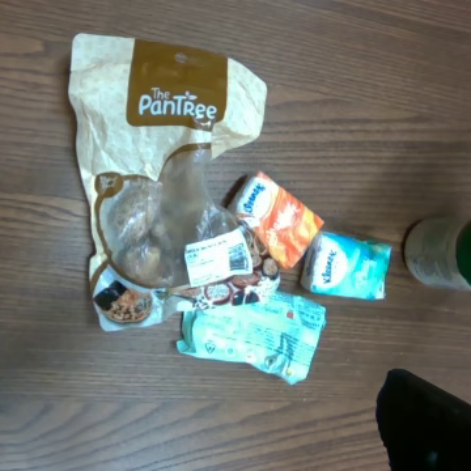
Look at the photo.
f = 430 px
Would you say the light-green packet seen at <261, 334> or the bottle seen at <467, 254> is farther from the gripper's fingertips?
The bottle.
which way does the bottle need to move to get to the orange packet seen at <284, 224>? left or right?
Left.
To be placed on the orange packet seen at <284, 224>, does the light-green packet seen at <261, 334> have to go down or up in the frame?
Up.
